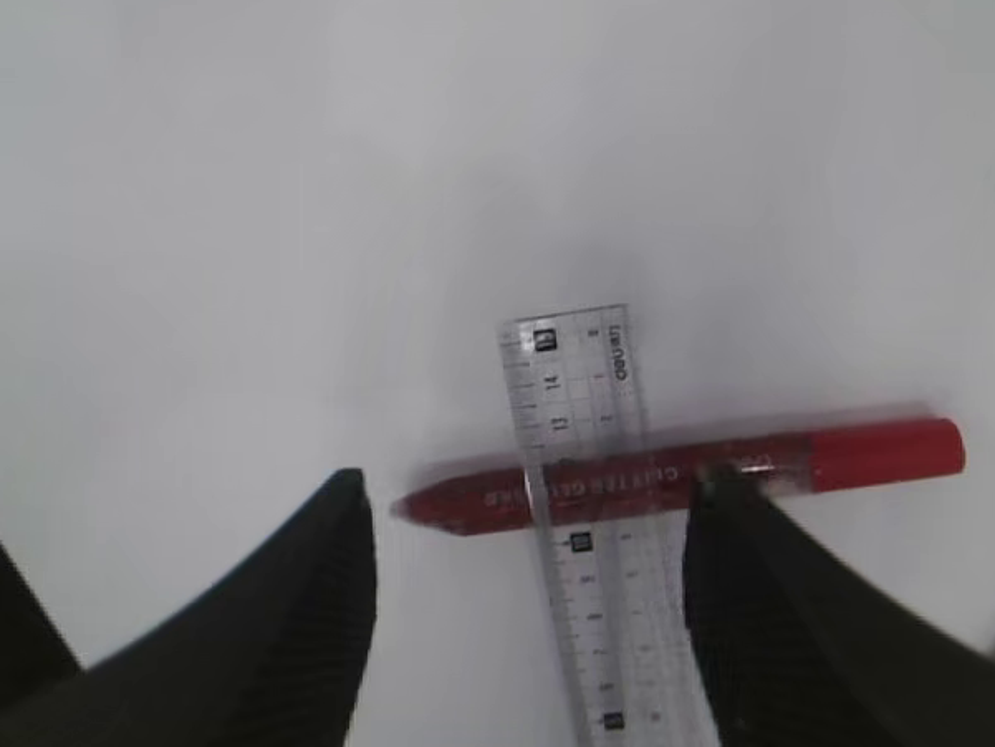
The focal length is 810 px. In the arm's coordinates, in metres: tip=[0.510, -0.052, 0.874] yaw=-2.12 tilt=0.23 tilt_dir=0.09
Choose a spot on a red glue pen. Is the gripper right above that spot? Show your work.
Red glue pen: at (679, 476)
Going straight down, the gripper lands at: (557, 369)
Error right in the picture ≈ 0.028 m
Error up in the picture ≈ -0.026 m
Picture right, in the arm's axes = (cos(yaw), sin(yaw)) = (cos(-2.12), sin(-2.12)) = (-0.522, -0.853)
Picture up, in the arm's axes = (-sin(yaw), cos(yaw)) = (0.853, -0.522)
Move = error right * picture right + error up * picture up = 0.028 * (-0.522, -0.853) + (-0.026) * (0.853, -0.522) = (-0.037, -0.010) m
New position = tip + move = (0.510, -0.052) + (-0.037, -0.010) = (0.473, -0.062) m
Distance to move = sqrt((-0.037)^2 + (-0.010)^2) = 0.038 m
Lined up (within 0.02 m)? 0.038 >= 0.02, so no
